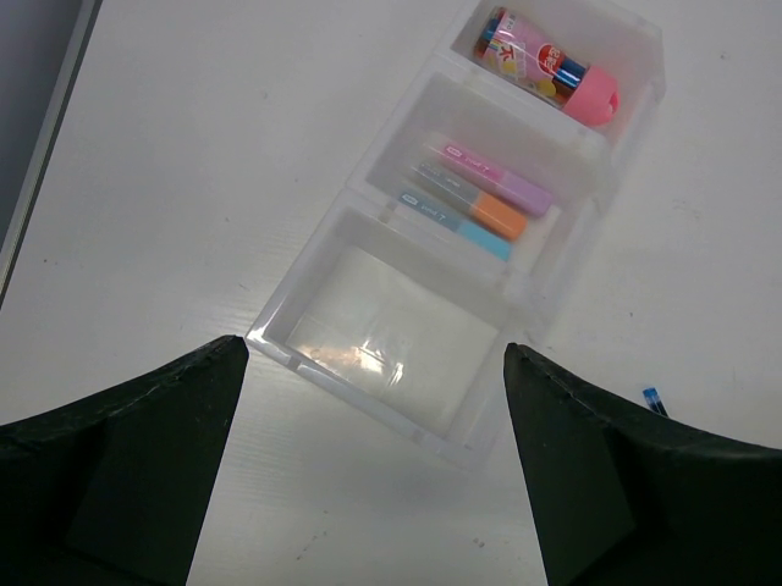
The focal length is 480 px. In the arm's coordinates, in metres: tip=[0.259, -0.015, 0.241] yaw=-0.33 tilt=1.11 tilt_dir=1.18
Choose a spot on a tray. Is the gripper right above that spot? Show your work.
Tray: at (275, 324)
Where the gripper would land: (352, 385)
Gap right in the image ≈ -0.052 m
Gap up in the image ≈ 0.034 m
Image right, in the arm's axes = (cos(yaw), sin(yaw)) = (cos(-0.33), sin(-0.33)) = (0.946, -0.324)
Image up, in the arm's axes = (-sin(yaw), cos(yaw)) = (0.324, 0.946)
Move = gap right × image right + gap up × image up = -0.052 × (0.946, -0.324) + 0.034 × (0.324, 0.946) = (-0.038, 0.049) m
Target = tip + move = (0.259, -0.015) + (-0.038, 0.049) = (0.221, 0.034) m
Distance to move = √((-0.038)² + 0.049²) = 0.062 m
Lined up (within 0.02 m)? 0.062 ≥ 0.02, so no
